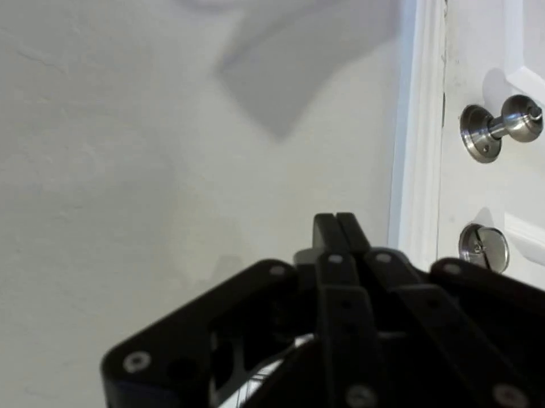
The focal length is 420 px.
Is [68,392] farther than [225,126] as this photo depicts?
No

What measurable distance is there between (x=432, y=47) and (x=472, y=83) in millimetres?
84

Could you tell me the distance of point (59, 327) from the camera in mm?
233

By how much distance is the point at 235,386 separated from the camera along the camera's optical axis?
0.341ft

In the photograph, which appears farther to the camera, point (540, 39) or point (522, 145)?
point (540, 39)

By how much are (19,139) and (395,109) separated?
12.99 inches

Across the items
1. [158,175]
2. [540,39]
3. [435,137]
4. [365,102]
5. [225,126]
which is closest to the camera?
[158,175]

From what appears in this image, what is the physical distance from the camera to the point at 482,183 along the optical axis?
1.547 feet

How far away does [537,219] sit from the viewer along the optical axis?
51.9 centimetres

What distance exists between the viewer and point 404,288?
106mm

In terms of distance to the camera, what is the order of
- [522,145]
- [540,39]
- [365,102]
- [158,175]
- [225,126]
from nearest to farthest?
1. [158,175]
2. [225,126]
3. [365,102]
4. [522,145]
5. [540,39]

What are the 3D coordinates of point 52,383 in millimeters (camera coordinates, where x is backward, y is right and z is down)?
(-226, -122, 100)

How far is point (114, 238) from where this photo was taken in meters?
0.258

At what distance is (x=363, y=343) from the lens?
0.084 meters

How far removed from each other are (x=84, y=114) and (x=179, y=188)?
7.7 cm

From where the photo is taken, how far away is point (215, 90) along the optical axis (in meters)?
0.317

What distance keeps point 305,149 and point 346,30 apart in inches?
5.53

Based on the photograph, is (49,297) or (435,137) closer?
(49,297)

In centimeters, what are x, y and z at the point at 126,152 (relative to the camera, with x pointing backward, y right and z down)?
(-27.3, -9.6, -3.4)

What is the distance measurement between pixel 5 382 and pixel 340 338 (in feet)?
0.701

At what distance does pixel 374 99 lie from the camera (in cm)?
40.6

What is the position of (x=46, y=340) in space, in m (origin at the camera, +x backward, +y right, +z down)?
(-0.229, -0.126, 0.077)

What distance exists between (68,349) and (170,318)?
0.562 ft
